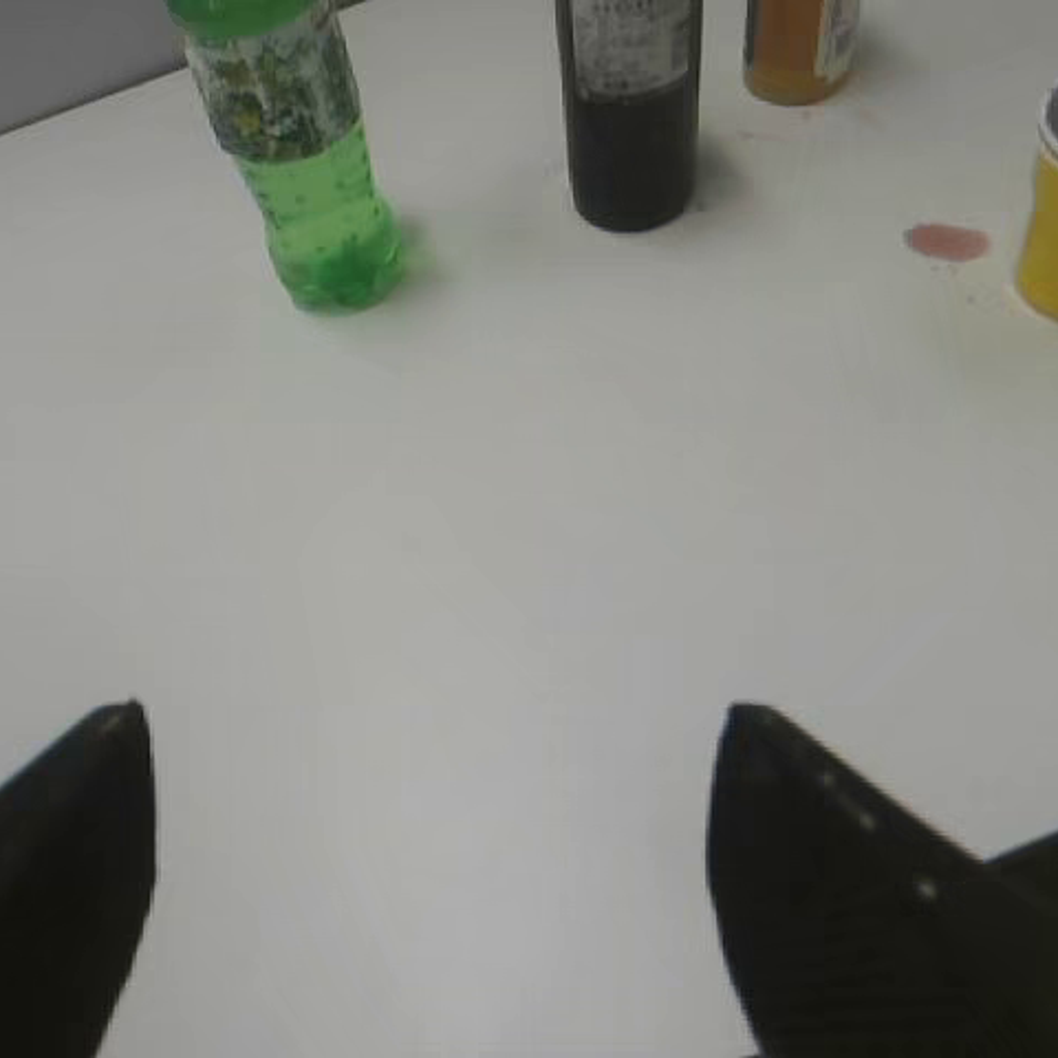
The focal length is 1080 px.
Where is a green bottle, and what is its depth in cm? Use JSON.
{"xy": [272, 65], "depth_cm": 36.8}
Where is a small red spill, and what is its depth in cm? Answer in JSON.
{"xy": [937, 241], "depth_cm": 43.2}
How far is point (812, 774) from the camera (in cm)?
10.1
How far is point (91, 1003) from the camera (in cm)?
10.1
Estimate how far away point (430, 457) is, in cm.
41.8
